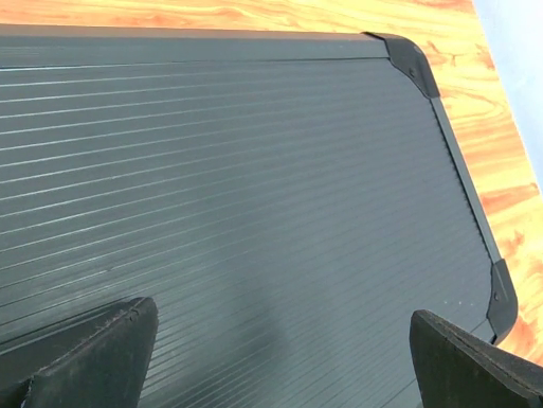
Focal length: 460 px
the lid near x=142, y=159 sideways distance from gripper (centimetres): left 4.9
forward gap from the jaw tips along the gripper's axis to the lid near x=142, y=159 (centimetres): 4.8
